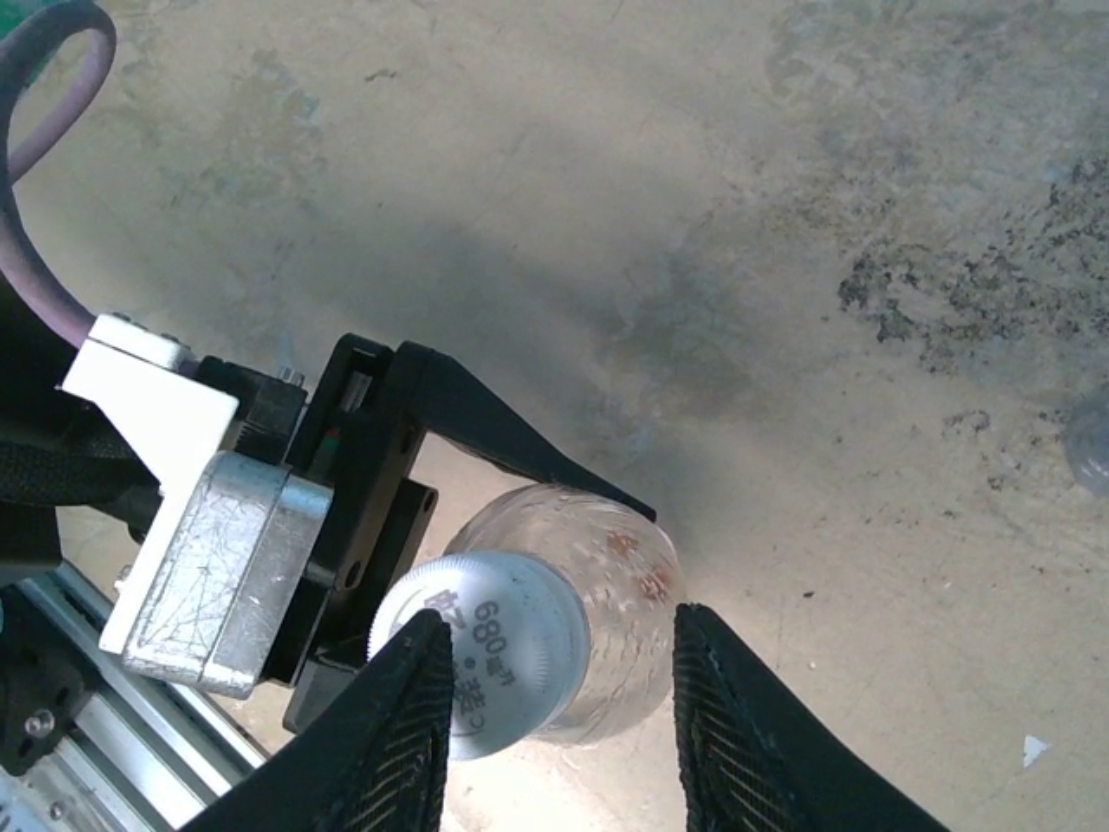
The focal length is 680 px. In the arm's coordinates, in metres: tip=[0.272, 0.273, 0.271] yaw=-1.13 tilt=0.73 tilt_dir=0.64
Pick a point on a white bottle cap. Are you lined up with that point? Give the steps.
White bottle cap: at (505, 656)
Spot straight below the gripper: (574, 638)
Gap right in the picture ≈ -0.009 m
Gap up in the picture ≈ -0.002 m
Picture right, in the arm's axes = (cos(yaw), sin(yaw)) = (cos(-1.13), sin(-1.13)) = (0.427, -0.904)
Picture up, in the arm's axes = (-sin(yaw), cos(yaw)) = (0.904, 0.427)
Move = gap right × picture right + gap up × picture up = -0.009 × (0.427, -0.904) + (-0.002) × (0.904, 0.427) = (-0.006, 0.007) m
Goal = tip + move = (0.272, 0.273) + (-0.006, 0.007) = (0.266, 0.280) m
Length of the move = √((-0.006)² + 0.007²) = 0.009 m
Lined up (within 0.02 m)? 0.009 < 0.02, so yes
